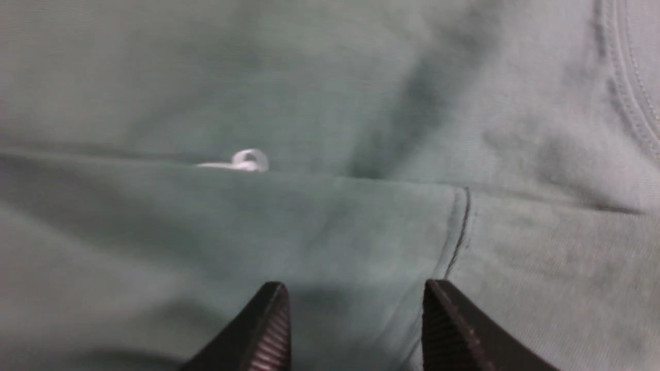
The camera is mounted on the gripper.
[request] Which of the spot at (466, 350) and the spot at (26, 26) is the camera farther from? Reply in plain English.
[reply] The spot at (26, 26), by depth.
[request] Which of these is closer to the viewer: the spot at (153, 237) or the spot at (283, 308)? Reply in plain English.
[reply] Going with the spot at (283, 308).
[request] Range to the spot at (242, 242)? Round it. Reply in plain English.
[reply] Roughly 15 cm.
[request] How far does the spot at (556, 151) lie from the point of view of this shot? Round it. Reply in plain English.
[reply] 15 cm from the camera.
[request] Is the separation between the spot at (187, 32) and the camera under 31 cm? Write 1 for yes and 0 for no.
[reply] 1
